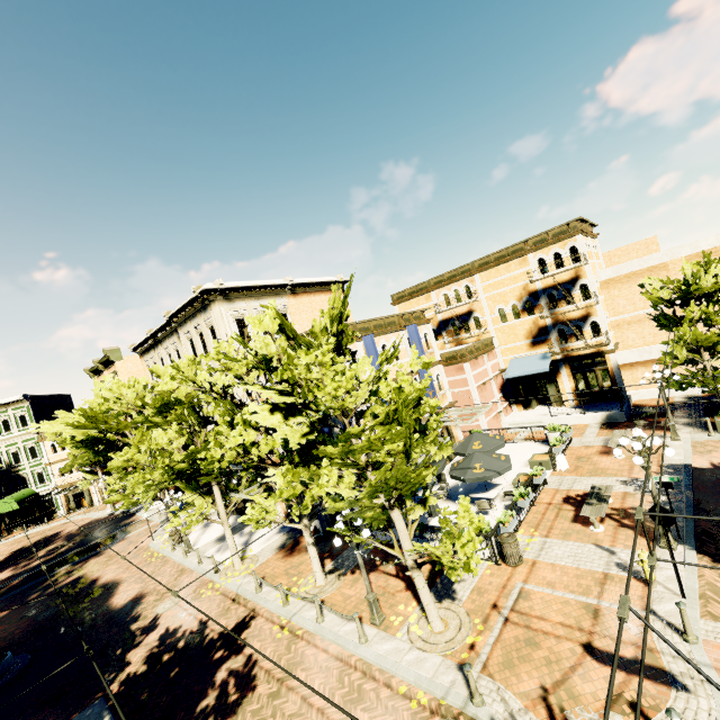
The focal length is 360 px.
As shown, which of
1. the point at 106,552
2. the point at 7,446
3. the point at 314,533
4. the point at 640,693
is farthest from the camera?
the point at 7,446

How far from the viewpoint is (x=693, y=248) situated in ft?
69.3

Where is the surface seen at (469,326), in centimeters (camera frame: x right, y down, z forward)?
(878, -266, 2881)

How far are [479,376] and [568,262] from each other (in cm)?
930

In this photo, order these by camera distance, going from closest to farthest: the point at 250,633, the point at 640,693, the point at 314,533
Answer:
the point at 640,693 → the point at 250,633 → the point at 314,533

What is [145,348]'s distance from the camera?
30.0 m

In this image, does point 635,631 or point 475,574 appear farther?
point 635,631

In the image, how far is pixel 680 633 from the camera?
8188 millimetres

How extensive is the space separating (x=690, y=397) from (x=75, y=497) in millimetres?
58357

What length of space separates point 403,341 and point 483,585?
1298 centimetres

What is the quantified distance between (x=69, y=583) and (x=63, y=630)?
6.62 m

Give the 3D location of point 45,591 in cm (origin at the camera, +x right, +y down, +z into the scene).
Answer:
(-1877, 1380, 2148)

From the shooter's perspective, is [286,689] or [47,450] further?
[47,450]

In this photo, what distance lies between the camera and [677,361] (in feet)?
53.5

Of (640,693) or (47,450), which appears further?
(47,450)

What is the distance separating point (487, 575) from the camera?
38.9ft

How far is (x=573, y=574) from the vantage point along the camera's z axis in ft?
35.6

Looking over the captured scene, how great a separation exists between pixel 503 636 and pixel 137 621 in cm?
1505

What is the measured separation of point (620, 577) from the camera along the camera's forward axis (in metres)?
10.2

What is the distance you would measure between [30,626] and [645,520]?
27.6 meters

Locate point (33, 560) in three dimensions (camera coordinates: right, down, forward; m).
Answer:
(-25.45, 15.64, 28.03)

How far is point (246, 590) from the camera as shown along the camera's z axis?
49.4ft

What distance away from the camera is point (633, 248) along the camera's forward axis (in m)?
26.8
